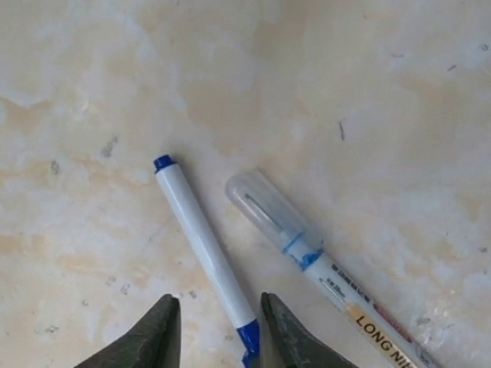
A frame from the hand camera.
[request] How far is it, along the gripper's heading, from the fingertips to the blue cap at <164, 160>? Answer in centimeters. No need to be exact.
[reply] 6
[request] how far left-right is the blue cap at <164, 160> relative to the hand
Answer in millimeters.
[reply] left by 22
